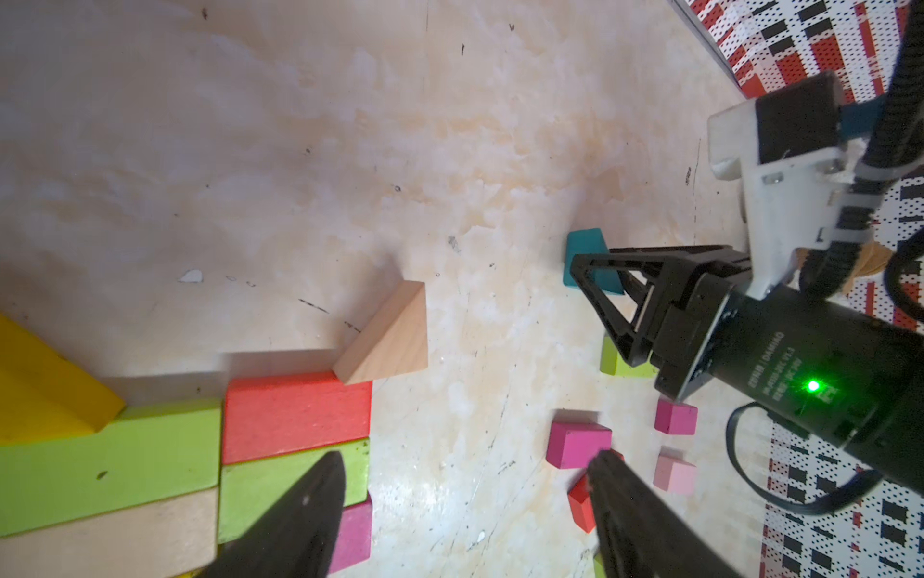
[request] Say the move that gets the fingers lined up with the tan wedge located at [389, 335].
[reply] Left 3.6 cm / up 0.0 cm
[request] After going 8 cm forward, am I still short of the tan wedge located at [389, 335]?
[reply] Nope
